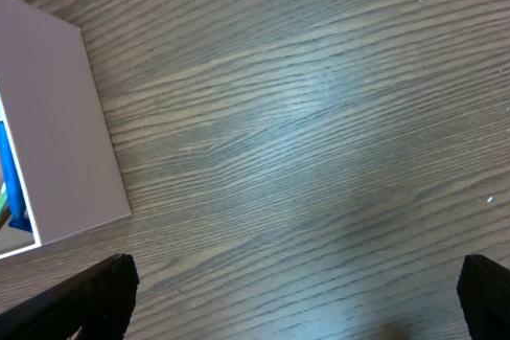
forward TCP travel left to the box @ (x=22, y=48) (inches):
7
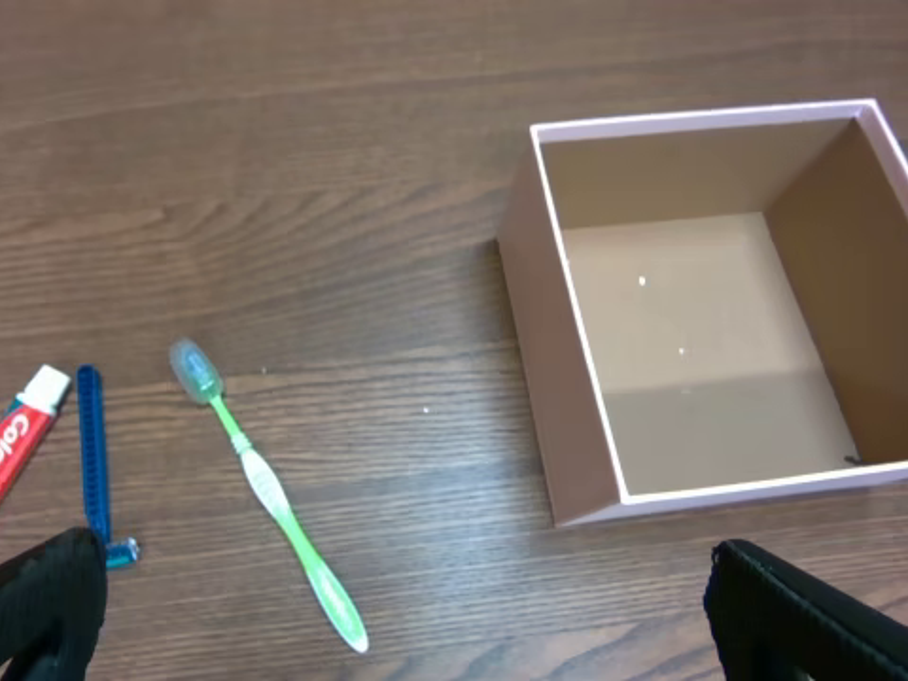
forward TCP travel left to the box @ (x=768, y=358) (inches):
10
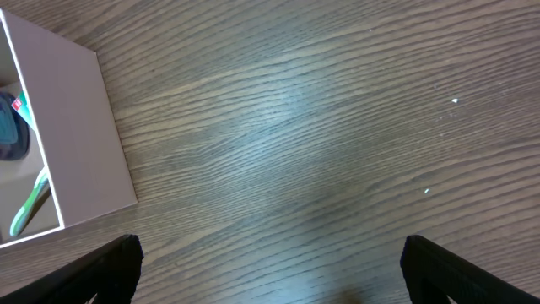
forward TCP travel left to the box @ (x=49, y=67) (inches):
7
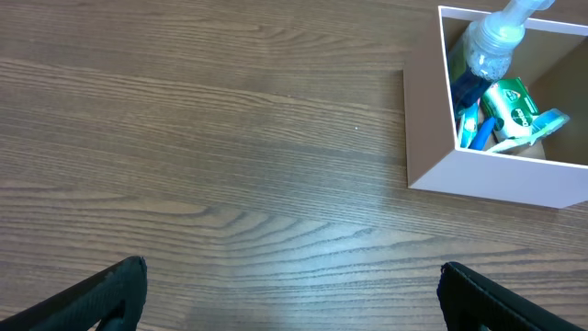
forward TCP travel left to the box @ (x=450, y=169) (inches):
7
